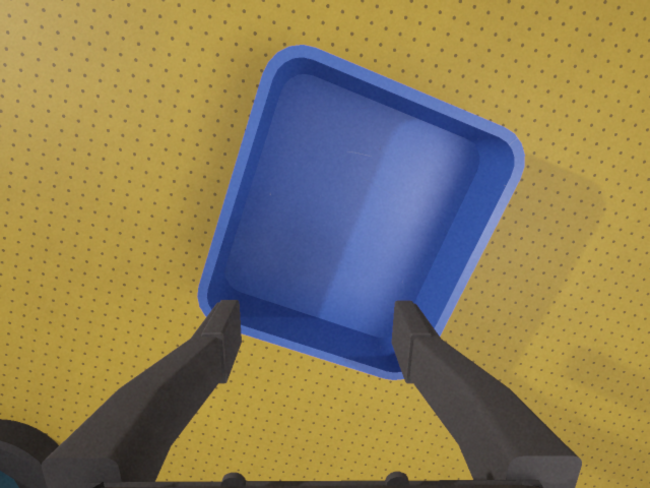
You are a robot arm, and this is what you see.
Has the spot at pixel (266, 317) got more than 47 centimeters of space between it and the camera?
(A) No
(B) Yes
(A) No
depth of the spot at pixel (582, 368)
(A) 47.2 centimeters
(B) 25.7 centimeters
(B) 25.7 centimeters
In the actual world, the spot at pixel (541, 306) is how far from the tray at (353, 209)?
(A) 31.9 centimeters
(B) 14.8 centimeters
(B) 14.8 centimeters
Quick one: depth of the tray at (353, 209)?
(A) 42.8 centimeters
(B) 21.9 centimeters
(B) 21.9 centimeters
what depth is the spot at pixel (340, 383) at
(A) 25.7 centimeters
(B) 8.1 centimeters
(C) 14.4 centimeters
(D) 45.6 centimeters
(A) 25.7 centimeters
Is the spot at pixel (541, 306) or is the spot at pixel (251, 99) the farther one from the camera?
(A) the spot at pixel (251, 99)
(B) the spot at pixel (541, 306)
(B) the spot at pixel (541, 306)
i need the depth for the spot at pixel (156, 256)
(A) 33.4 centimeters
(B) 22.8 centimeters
(B) 22.8 centimeters
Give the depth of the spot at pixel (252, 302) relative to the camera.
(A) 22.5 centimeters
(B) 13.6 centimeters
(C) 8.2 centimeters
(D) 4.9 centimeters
(A) 22.5 centimeters
